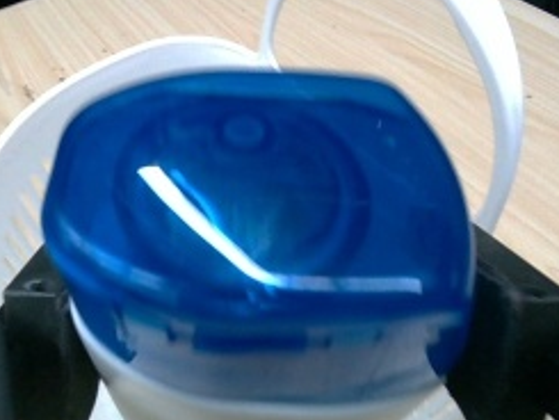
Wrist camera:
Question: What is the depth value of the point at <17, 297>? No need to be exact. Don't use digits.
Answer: sixty-five millimetres

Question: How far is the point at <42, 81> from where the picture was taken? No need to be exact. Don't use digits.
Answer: three hundred eighteen millimetres

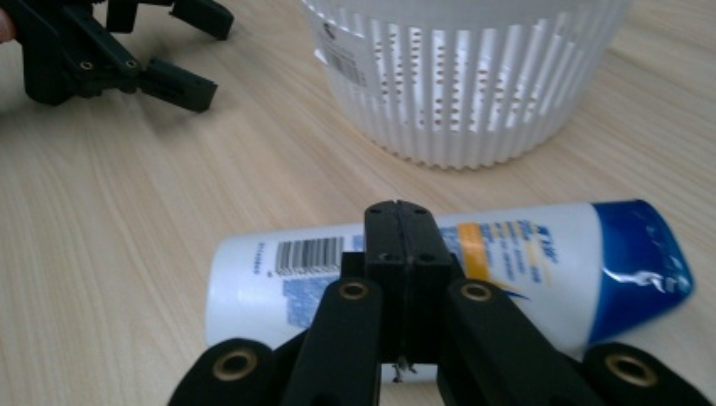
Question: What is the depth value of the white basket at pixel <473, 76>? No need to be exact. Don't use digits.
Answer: one hundred thirty-eight millimetres

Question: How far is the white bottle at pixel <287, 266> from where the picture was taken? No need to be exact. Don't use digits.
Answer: one hundred thirty-five millimetres

